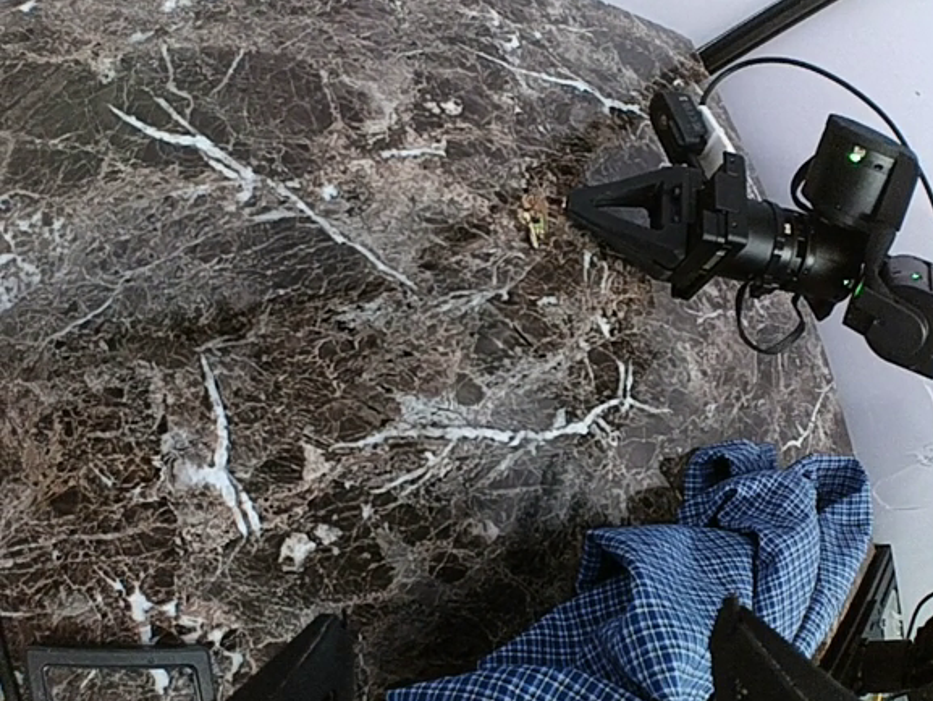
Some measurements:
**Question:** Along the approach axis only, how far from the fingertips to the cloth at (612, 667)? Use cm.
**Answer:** 6.0

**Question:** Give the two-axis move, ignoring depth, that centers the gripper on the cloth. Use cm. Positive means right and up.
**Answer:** [3.6, -9.9]

